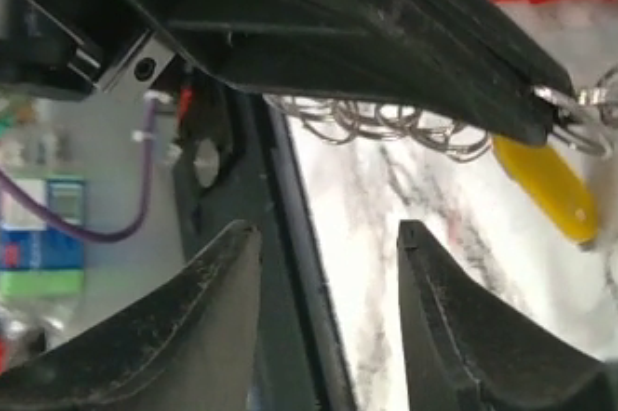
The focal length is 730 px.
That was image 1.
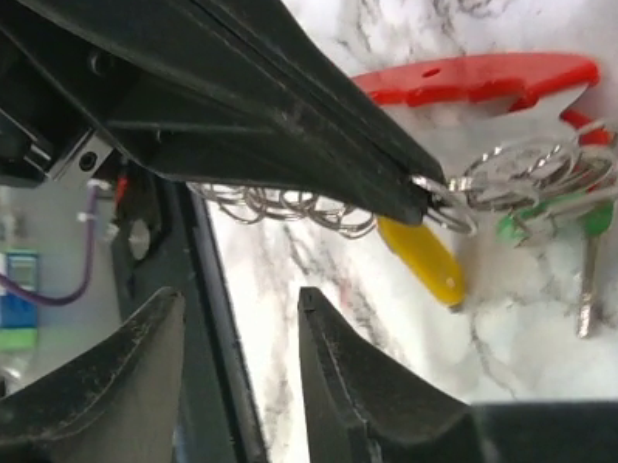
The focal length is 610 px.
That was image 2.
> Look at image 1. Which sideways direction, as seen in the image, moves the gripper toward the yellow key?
right
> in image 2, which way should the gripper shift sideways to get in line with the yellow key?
right
